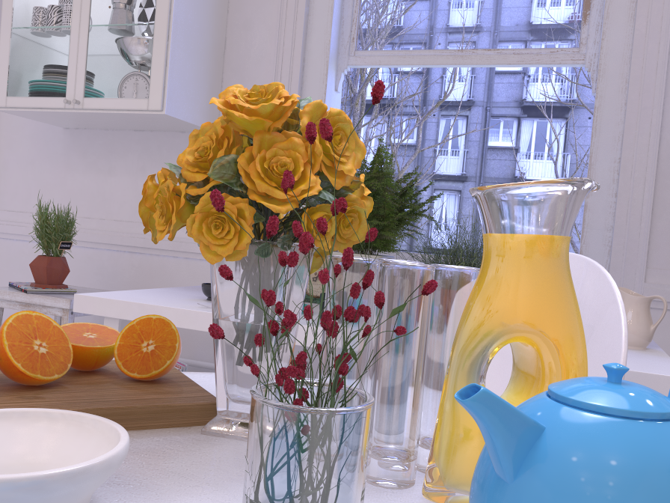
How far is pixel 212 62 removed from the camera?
2738 millimetres

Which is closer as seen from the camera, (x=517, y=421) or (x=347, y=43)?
(x=517, y=421)

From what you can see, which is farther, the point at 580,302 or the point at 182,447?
the point at 580,302

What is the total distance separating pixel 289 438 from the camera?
365mm

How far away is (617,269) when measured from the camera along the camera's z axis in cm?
228

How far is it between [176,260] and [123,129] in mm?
647

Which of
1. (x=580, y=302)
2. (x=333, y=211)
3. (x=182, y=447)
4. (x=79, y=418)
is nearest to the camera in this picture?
(x=333, y=211)

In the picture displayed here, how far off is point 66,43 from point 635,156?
215 centimetres

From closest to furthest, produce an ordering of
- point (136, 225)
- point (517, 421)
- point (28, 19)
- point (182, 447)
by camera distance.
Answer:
point (517, 421), point (182, 447), point (28, 19), point (136, 225)

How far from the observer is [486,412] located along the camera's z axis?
12.5 inches

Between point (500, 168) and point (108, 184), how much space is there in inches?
144

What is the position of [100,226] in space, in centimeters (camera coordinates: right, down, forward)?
(-106, -11, 301)

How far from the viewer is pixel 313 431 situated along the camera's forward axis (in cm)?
36

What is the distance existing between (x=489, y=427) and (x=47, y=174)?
3184 millimetres

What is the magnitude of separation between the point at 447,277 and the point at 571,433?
267 mm

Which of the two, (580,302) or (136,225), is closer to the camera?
(580,302)

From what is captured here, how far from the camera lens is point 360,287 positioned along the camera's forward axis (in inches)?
16.3

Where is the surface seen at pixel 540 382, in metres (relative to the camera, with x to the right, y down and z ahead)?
(0.16, 0.10, 0.52)

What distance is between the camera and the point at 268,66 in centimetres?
275

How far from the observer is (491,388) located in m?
1.22

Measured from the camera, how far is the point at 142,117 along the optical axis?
8.52 ft

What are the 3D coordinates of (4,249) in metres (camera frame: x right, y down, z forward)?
(-1.60, -0.01, 3.21)

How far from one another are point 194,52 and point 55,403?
2.20 meters
